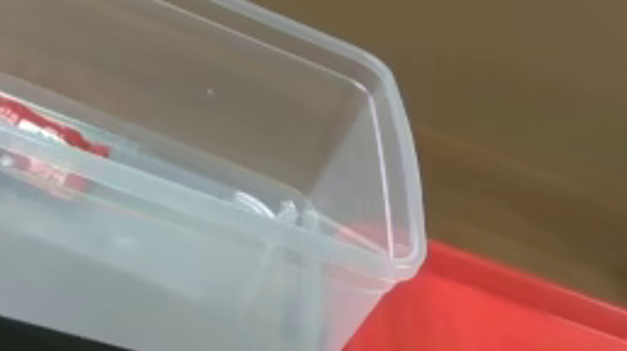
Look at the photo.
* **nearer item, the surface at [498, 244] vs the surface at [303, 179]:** The surface at [303, 179]
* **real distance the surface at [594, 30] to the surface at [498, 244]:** 7.9 in
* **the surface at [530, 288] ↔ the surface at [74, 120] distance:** 11.0 in
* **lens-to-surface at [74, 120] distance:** 16.5 in
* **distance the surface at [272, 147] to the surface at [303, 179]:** 1.0 in
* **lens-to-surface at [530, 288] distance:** 18.6 in
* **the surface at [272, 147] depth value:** 17.2 in
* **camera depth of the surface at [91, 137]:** 16.4 in
